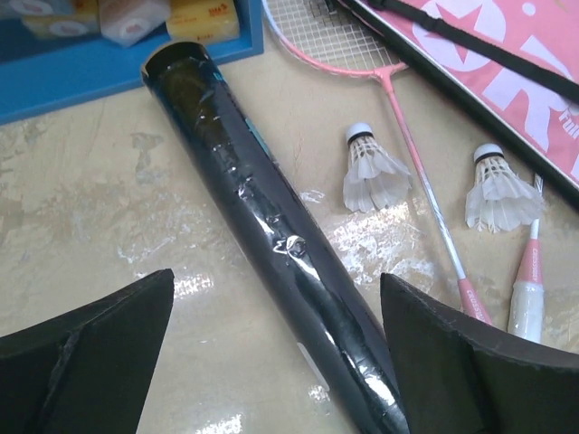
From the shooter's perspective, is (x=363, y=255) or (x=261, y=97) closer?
(x=363, y=255)

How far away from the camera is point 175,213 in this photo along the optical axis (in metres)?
0.34

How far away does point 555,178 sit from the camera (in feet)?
1.11

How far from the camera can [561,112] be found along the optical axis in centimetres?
35.6

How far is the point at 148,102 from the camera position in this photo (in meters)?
0.36

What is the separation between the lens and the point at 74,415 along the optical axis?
81mm

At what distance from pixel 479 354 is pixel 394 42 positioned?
35.8cm

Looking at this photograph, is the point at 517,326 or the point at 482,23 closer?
the point at 517,326

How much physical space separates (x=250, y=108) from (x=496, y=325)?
323 millimetres

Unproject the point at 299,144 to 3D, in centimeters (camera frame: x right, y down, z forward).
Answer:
(0.5, -7.7, 36.0)

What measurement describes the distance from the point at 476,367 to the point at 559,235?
0.36 meters

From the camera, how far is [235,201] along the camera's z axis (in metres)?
0.29

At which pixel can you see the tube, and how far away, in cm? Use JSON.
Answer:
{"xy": [261, 226], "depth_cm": 28.3}

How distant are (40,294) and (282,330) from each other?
22.4 cm

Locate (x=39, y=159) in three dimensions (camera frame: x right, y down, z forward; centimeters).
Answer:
(-25.3, -6.0, 34.4)

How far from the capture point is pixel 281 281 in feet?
0.91

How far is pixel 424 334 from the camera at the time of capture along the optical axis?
0.320 ft

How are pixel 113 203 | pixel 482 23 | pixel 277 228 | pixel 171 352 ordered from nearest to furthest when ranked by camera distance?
pixel 277 228, pixel 171 352, pixel 113 203, pixel 482 23
